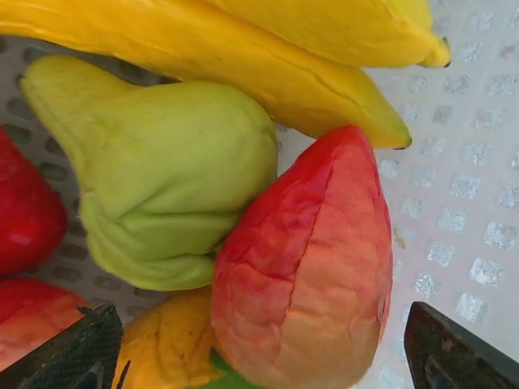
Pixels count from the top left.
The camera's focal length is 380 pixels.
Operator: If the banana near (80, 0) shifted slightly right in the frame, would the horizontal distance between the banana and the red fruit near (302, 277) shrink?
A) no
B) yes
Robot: B) yes
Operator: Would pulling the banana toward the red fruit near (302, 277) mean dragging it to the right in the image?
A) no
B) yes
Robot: B) yes
